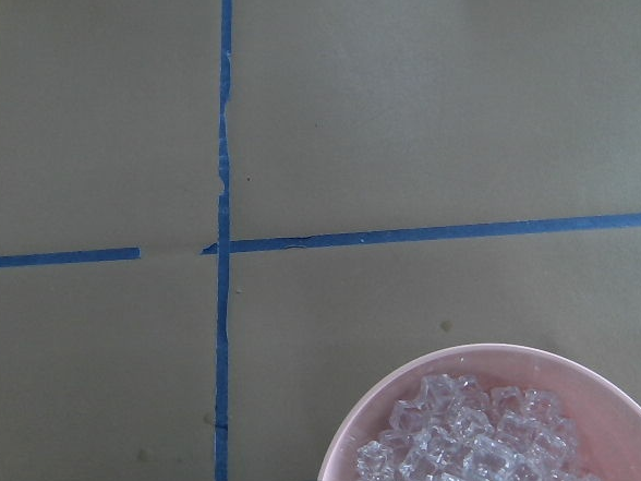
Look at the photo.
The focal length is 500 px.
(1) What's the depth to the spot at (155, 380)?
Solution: 39.8 cm
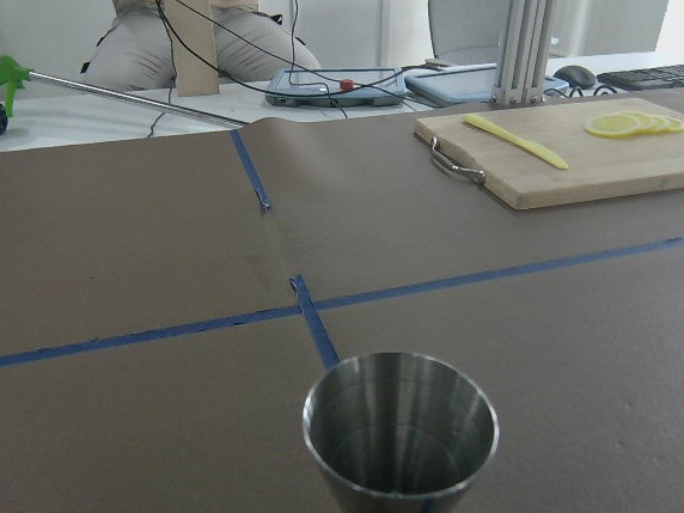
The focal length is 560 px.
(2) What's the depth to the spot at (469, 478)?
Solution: 12.8 cm
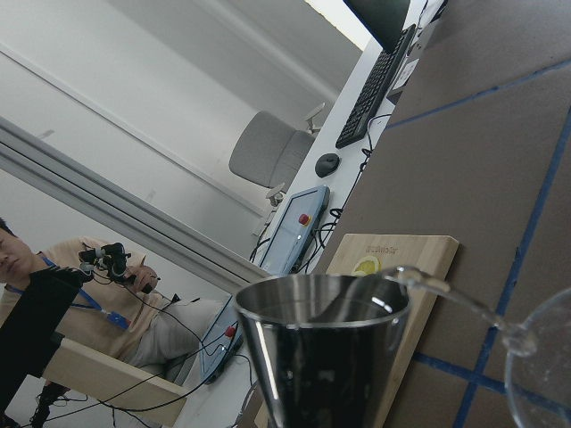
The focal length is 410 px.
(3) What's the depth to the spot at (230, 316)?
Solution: 122.3 cm
